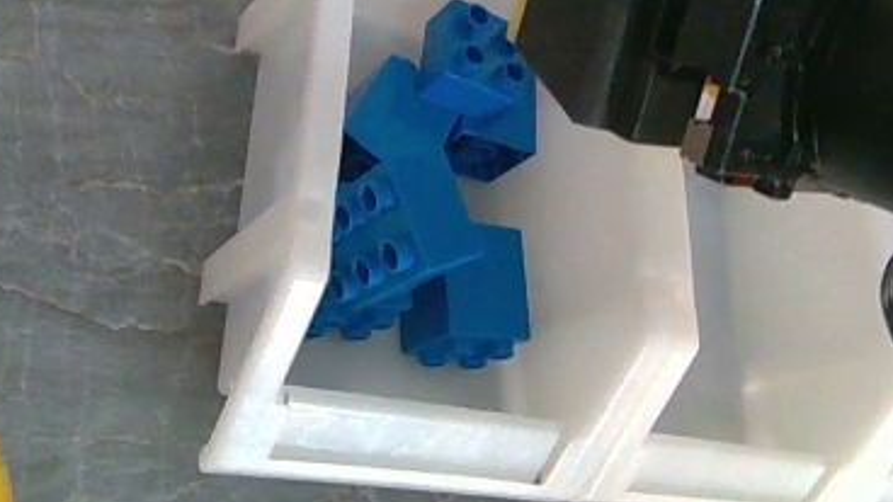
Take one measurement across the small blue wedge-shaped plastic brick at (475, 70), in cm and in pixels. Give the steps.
True size ≈ 3.8 cm
Endpoints: (475, 6), (475, 117)
Size in pixels = 117 - 6 = 111 px
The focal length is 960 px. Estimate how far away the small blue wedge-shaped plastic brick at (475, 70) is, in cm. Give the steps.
Depth = focal length · true size / size in pixels = 960 · 3.8 / 111 = 32.9 cm
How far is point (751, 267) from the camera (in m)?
0.410
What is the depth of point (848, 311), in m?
0.360
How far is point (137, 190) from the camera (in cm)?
29.5
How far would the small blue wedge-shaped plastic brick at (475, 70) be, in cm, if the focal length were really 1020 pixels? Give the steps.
Depth = focal length · true size / size in pixels = 1020 · 3.8 / 111 = 34.9 cm
